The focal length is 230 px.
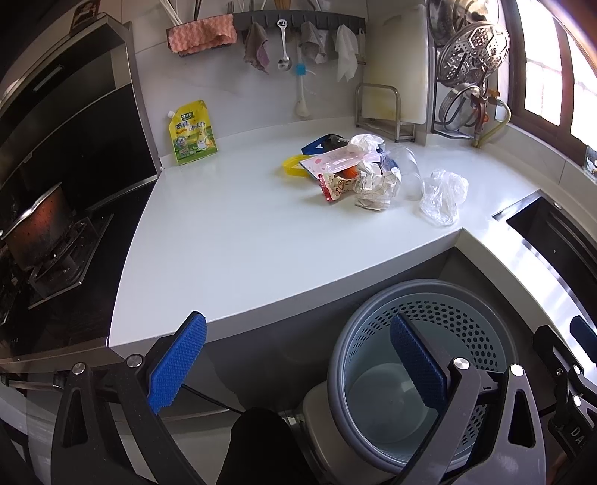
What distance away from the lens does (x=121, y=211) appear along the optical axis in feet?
1.349

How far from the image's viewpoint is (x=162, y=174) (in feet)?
1.792

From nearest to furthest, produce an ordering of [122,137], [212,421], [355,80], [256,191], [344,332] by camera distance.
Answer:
[344,332], [256,191], [122,137], [355,80], [212,421]

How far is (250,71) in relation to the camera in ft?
1.661

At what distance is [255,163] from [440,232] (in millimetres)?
405

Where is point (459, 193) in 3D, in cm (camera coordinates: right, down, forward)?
(25.3, -8.7, 28.7)

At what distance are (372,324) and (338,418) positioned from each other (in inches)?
6.03

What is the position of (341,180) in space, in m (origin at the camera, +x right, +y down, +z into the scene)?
(0.062, -0.101, 0.319)

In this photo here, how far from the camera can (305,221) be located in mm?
304

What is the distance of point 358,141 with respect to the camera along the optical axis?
35.7 cm

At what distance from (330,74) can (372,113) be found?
0.191 metres

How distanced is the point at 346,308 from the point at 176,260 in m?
0.233

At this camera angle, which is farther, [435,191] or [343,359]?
[435,191]

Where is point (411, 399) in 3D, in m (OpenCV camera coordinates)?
(0.231, 0.305, 0.351)

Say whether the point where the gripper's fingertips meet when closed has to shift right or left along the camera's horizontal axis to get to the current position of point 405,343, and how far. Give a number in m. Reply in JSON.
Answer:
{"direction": "right", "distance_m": 0.050}

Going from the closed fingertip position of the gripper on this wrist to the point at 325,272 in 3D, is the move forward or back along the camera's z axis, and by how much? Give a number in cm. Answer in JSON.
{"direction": "forward", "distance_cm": 10.5}

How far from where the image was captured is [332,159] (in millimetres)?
376

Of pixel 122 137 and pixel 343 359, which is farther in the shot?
pixel 122 137

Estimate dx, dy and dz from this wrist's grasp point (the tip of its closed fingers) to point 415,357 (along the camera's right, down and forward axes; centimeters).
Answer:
(5.0, 1.2, -5.0)

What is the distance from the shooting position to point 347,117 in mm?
695

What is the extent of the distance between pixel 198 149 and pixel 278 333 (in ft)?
1.840

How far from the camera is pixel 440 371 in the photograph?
0.203ft

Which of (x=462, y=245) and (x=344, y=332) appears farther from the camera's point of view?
(x=462, y=245)

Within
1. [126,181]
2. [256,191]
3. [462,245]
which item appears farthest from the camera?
[126,181]

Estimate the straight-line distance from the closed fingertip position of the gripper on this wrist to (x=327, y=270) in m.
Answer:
0.112

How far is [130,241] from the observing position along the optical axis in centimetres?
31.5

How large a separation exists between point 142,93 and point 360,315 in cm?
75.7
